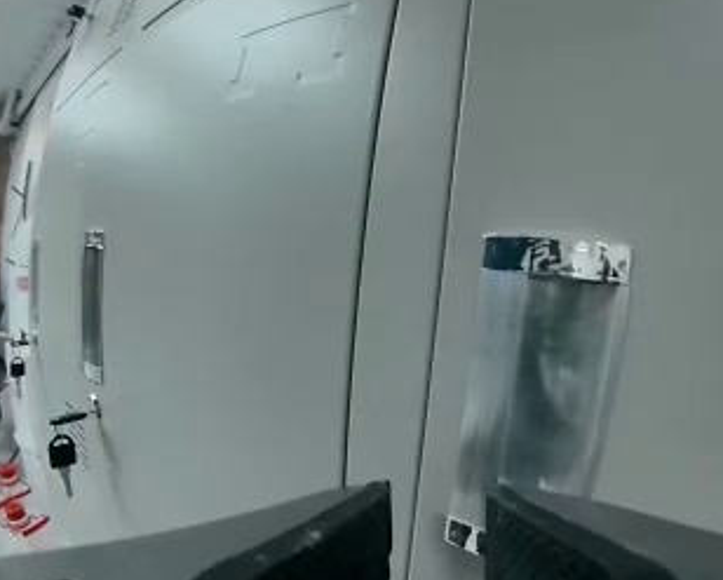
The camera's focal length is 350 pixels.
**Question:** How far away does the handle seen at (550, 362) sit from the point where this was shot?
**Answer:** Maybe 9.3cm.

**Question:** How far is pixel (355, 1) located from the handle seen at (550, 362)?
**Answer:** Straight line: 16.8cm.

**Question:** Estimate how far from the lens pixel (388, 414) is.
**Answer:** Around 12.2cm.

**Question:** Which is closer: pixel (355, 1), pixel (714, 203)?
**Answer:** It's pixel (714, 203).

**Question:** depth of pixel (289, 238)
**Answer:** The depth is 14.6cm.

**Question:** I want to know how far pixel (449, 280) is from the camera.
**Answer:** Its depth is about 11.0cm.

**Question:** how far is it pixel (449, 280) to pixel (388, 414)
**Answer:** They're about 5.3cm apart.

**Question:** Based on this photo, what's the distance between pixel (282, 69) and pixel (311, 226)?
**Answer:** About 8.2cm.

